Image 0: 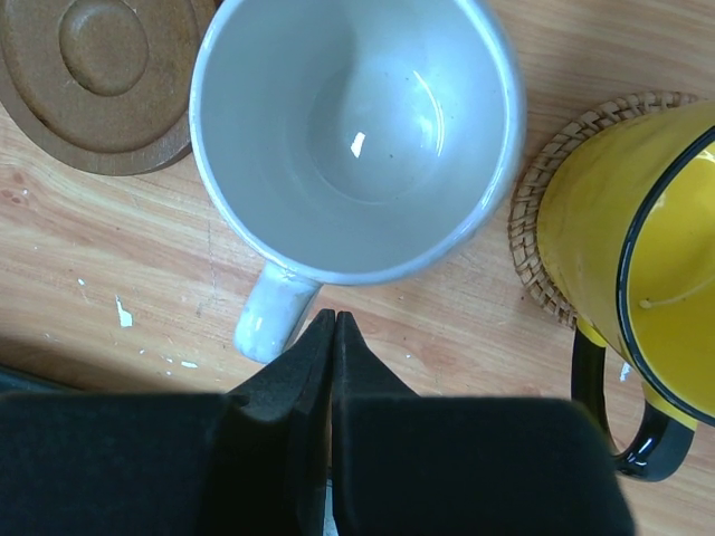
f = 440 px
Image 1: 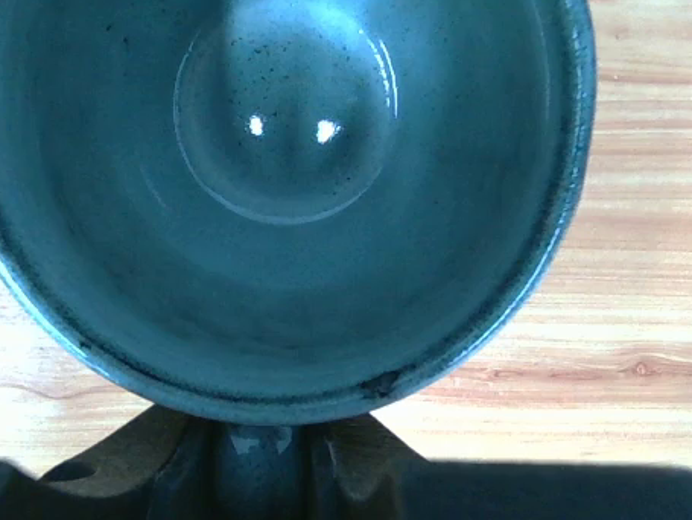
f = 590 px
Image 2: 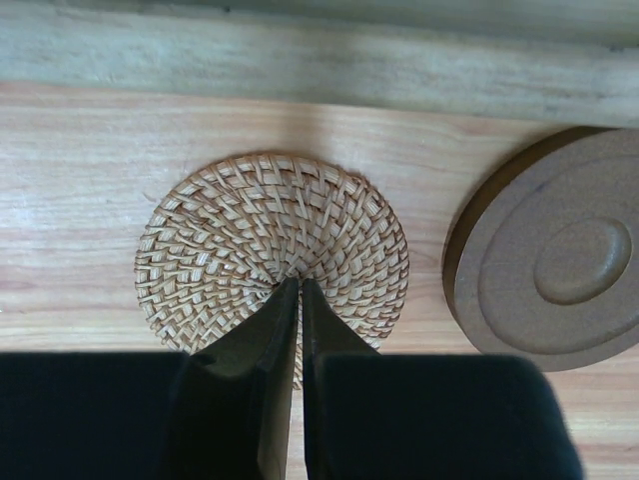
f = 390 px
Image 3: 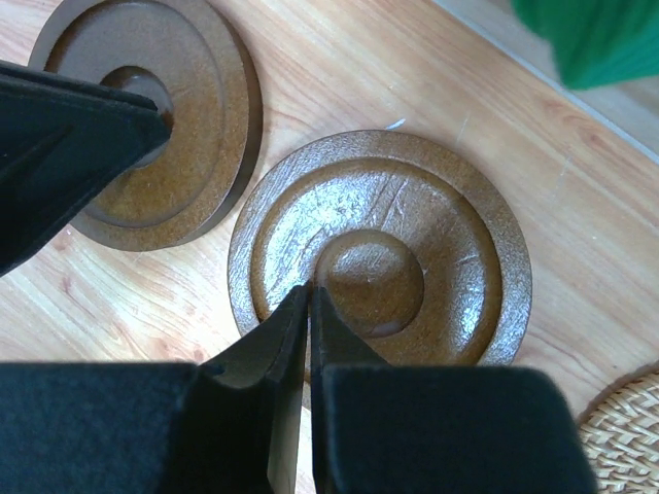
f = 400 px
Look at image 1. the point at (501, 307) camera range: 84 mm
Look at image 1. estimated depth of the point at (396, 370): 83 mm
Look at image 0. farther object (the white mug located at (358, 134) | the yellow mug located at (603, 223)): the white mug
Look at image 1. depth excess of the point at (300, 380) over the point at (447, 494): 52 mm
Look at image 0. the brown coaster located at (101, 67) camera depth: 190 mm
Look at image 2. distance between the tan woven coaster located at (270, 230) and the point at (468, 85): 85 mm
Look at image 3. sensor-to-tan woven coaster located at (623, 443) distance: 132 mm
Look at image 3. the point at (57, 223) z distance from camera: 136 mm
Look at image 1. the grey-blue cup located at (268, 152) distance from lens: 121 mm
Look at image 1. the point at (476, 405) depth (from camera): 212 mm
